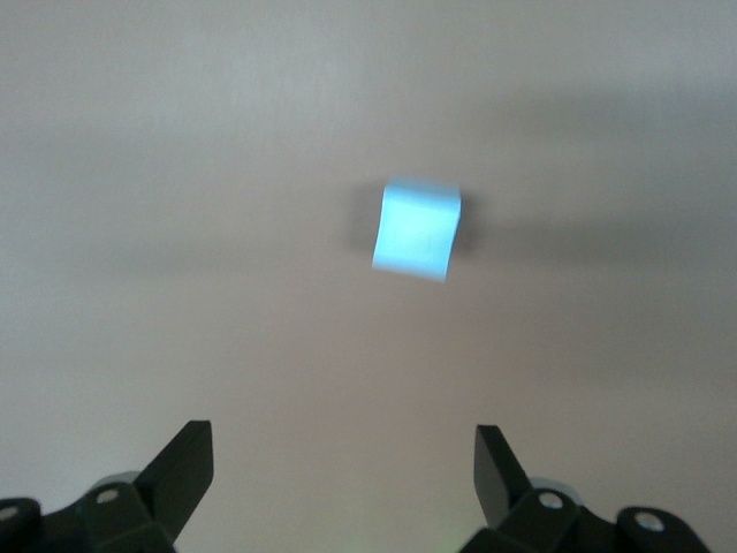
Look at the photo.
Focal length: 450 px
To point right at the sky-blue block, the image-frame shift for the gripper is up.
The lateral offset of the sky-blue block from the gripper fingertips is 1.9 inches to the right.
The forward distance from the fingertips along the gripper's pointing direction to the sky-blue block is 7.7 inches.
